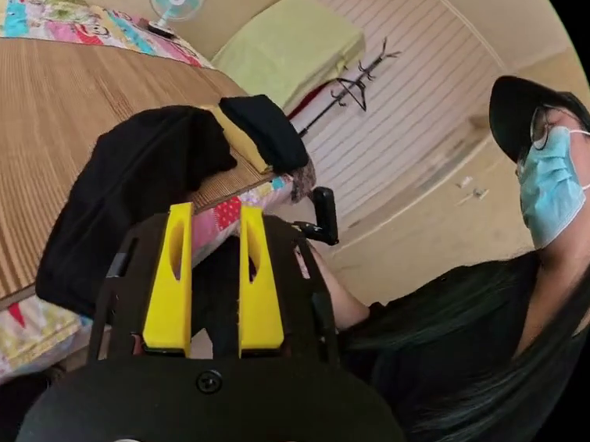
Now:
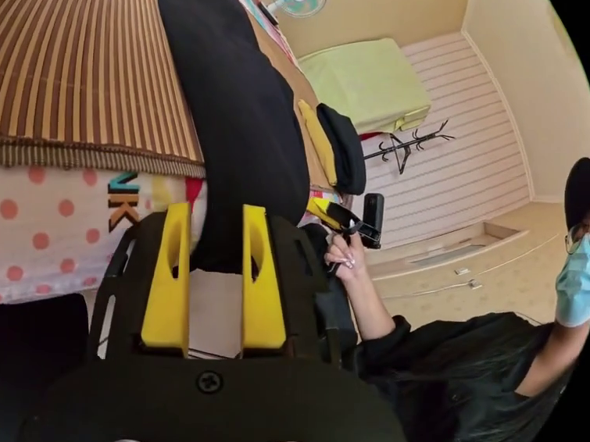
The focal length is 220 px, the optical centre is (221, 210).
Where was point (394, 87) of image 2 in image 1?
[318, 34]
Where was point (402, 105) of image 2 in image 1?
[334, 47]
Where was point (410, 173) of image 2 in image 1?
[374, 106]
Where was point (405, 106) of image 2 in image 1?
[337, 47]
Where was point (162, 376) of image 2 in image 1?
on the gripper
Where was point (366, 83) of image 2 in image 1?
[289, 44]
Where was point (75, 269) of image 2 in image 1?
out of view
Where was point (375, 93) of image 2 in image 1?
[302, 48]
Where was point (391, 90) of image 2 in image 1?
[316, 38]
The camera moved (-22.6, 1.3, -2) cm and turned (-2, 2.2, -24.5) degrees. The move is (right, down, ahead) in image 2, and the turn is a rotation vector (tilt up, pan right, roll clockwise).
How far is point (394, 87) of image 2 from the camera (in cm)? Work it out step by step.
Match in image 1: (318, 34)
Lens distortion: too large to triangulate
Depth ≈ 151.2 cm
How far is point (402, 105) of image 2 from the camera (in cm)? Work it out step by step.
Match in image 1: (334, 47)
Lens distortion: too large to triangulate
Depth ≈ 150.6 cm
